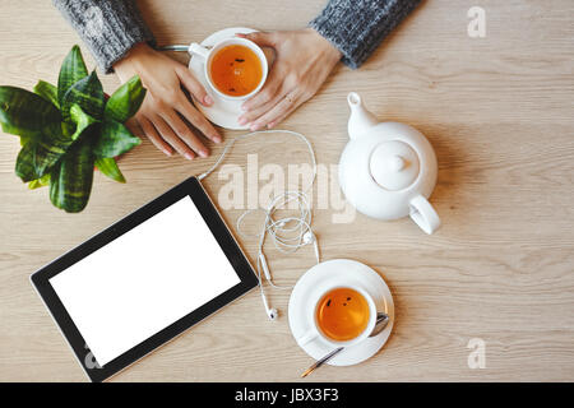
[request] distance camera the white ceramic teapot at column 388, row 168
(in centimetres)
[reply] 65.8 cm from the camera.
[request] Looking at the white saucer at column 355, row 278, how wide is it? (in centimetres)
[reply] I'd put it at 14.3 cm.
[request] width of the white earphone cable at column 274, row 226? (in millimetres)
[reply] My estimate is 104 mm.
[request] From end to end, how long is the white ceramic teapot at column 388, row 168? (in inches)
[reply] Around 7.5 in long.
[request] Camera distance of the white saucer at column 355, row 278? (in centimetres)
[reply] Somewhere near 75.4 cm.
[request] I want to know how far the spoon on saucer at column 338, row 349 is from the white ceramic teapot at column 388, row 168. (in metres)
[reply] Just about 0.244 m.
